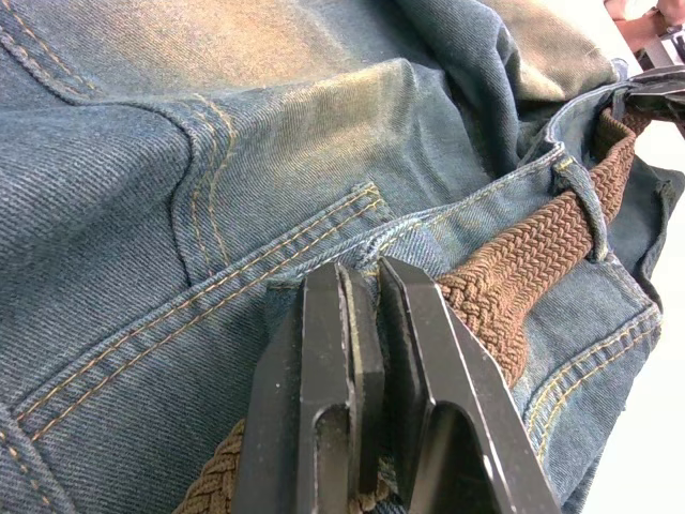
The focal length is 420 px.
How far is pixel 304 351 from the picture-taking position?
6.3 centimetres

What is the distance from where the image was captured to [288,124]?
125 mm

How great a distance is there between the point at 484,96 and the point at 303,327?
17.4 cm

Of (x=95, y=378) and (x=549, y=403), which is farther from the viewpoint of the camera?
(x=549, y=403)

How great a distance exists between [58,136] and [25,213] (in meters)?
0.02

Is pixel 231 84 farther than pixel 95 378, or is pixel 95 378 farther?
pixel 231 84

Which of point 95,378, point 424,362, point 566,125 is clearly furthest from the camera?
point 566,125

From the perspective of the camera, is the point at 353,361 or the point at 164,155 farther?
the point at 164,155

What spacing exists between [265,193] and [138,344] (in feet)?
0.17

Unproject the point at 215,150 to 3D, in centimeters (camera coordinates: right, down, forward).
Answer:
(-3.1, -2.6, 10.2)

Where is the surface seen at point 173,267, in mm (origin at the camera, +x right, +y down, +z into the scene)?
(-40, 3, 101)

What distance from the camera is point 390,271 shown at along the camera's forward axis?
0.08 metres

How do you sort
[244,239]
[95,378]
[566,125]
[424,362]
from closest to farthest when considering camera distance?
[424,362] < [95,378] < [244,239] < [566,125]

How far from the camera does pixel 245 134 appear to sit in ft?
0.36

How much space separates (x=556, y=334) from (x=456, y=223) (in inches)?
2.08

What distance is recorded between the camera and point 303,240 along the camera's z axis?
123mm

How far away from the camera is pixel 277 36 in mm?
160

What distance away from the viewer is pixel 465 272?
0.11 m

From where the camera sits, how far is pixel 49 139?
0.08 m

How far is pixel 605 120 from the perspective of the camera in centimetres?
19.7

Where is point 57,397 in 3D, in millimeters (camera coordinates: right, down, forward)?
(-55, 27, 81)

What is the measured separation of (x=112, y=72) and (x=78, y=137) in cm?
5.1

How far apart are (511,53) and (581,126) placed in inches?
1.96
